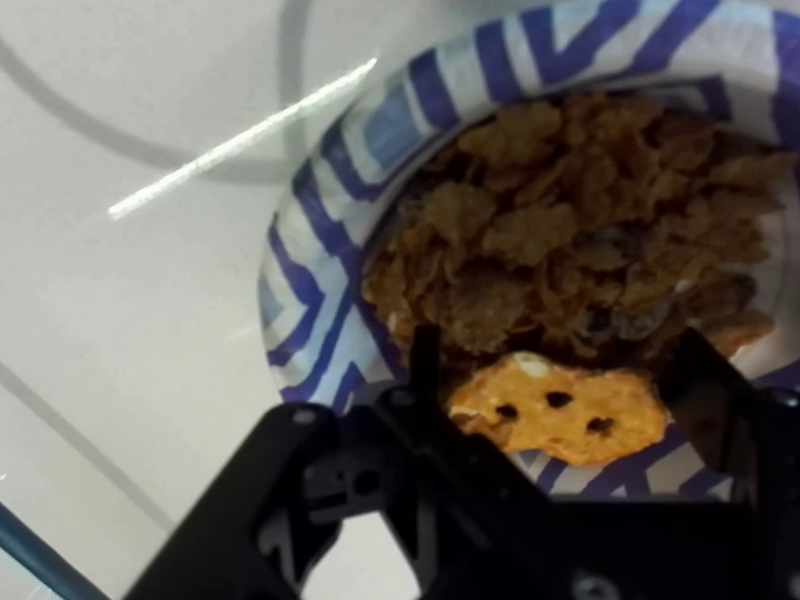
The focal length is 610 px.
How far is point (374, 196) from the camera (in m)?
0.120
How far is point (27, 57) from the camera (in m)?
0.148
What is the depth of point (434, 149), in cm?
12.0
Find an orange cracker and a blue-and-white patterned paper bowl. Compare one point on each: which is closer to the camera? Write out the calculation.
Orange cracker: pixel (567, 417), depth ≈ 15.6 cm
Blue-and-white patterned paper bowl: pixel (301, 267), depth ≈ 12.7 cm
Compare the depths: 12.7 < 15.6
Closer to the camera: blue-and-white patterned paper bowl
